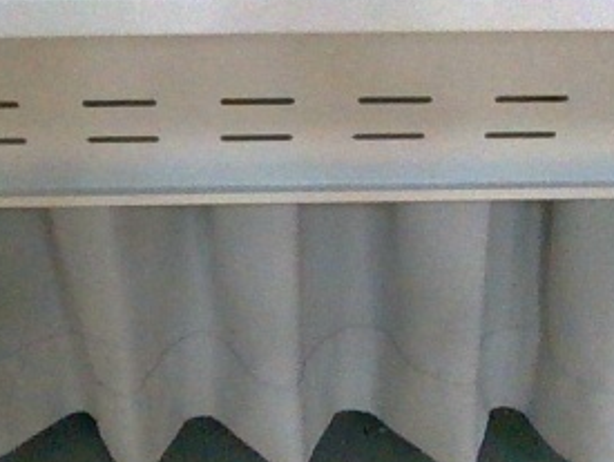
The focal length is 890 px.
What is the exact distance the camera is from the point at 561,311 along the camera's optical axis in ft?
2.548

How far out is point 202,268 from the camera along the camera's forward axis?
0.760 m

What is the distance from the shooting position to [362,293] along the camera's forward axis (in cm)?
80.1

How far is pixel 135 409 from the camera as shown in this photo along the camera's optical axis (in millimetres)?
750

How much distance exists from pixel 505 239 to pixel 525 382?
0.143 m

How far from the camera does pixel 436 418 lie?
0.780 metres

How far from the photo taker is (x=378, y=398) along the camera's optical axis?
31.96 inches

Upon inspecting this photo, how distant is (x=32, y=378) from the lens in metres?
0.782

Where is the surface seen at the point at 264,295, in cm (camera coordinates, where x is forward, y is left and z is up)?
(73.2, 3.6, -5.3)

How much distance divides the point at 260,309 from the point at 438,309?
5.83 inches

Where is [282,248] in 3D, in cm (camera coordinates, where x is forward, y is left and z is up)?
(70.6, 2.1, -1.4)

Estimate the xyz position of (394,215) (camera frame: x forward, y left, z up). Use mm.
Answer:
(757, -71, 13)

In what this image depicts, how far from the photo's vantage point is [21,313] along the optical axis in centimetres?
75.6

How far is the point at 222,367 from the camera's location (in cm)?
79.9
